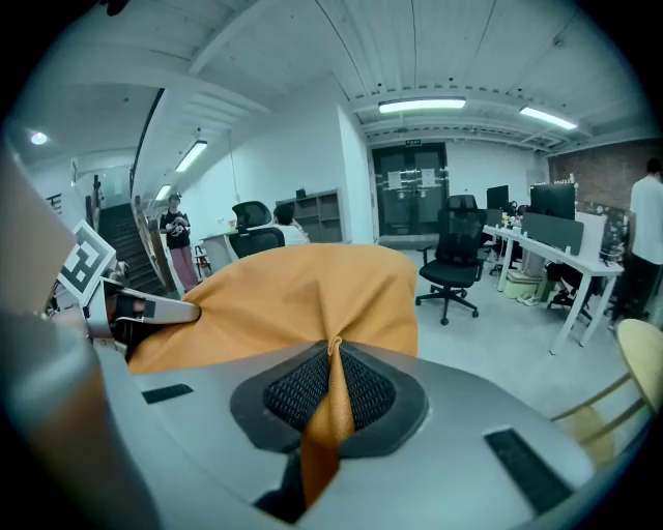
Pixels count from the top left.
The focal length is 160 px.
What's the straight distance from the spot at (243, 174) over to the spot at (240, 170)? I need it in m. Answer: 0.115 metres.
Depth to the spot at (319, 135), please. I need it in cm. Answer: 151.1 centimetres.
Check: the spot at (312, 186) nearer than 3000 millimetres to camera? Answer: Yes.
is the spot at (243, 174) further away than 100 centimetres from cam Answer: Yes.
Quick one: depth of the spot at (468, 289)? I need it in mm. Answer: 1599 millimetres.
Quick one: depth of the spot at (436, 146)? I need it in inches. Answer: 109.5 inches.
